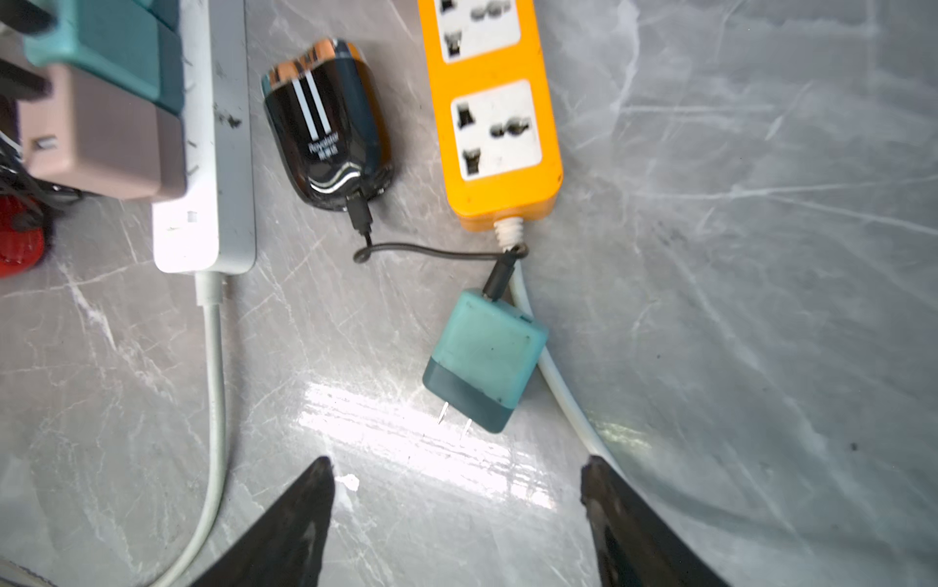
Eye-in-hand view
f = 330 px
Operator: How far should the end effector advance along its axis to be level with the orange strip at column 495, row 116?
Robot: 9.2 centimetres
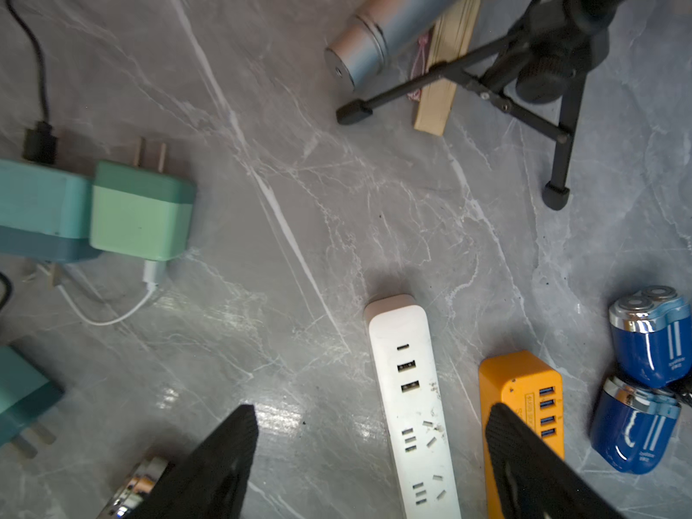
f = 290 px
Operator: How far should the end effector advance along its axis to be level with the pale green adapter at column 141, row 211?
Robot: 8.9 centimetres
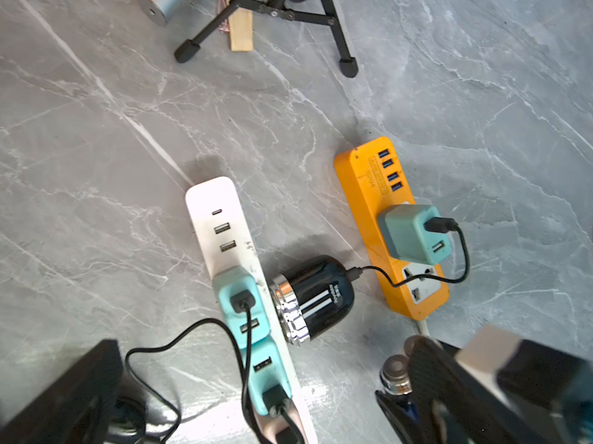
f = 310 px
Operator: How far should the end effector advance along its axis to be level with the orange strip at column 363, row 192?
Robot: 18.2 centimetres
